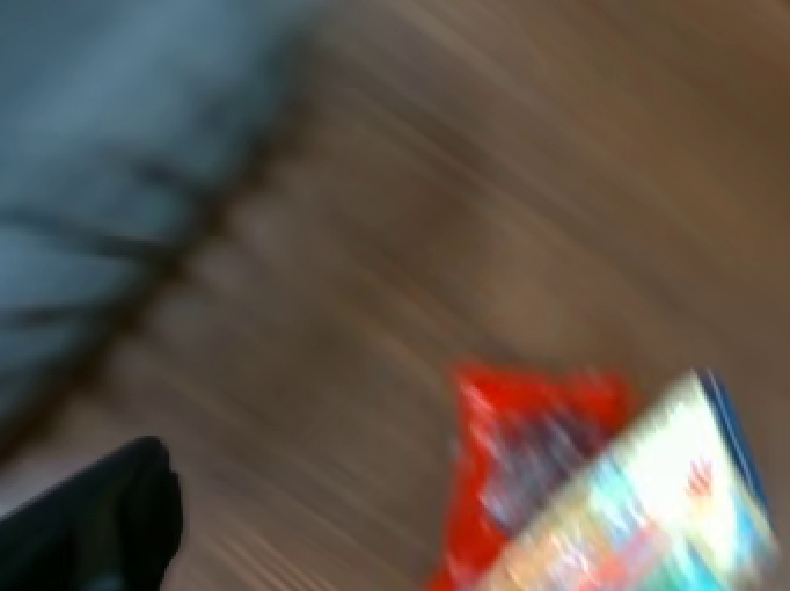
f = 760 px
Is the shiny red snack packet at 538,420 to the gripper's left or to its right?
right
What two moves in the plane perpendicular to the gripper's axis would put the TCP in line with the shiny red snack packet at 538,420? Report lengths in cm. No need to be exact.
right by 2, then down by 25
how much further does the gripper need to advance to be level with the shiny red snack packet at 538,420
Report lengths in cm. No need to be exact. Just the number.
29
